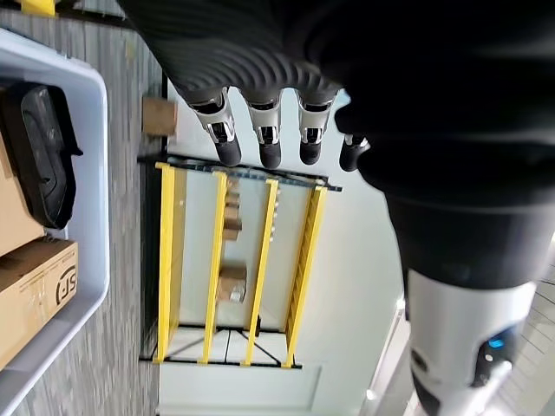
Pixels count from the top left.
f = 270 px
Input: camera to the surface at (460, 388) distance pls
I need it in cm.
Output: 8.5 cm
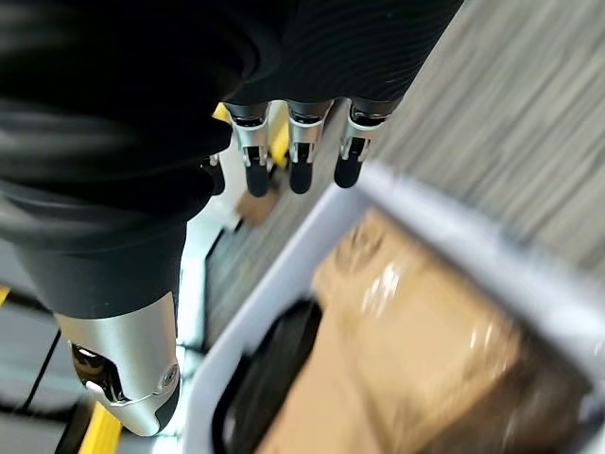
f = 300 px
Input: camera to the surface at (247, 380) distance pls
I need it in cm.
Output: 47.4 cm
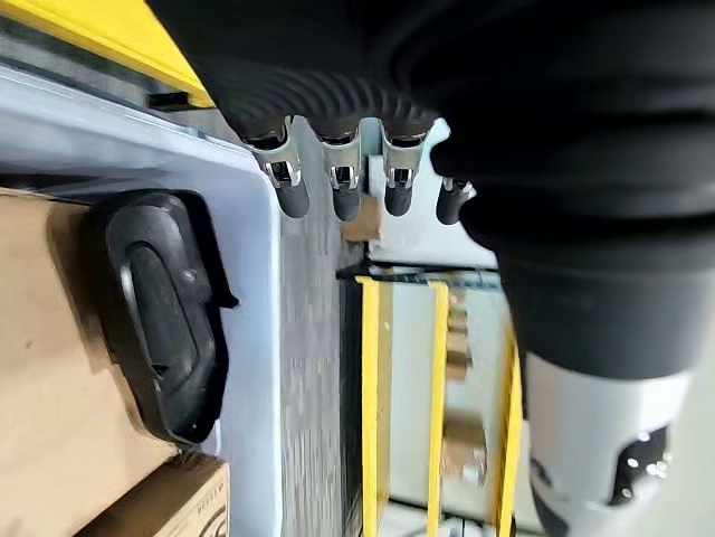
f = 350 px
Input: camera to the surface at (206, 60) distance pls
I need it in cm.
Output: 8.2 cm
